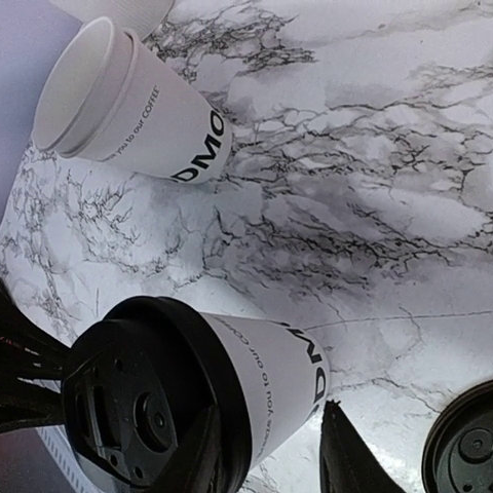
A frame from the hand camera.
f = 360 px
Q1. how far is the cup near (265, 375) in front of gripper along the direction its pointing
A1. 2.3 centimeters

